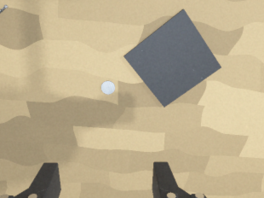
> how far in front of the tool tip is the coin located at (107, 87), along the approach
around 19.6 centimetres
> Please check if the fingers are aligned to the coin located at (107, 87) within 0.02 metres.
yes
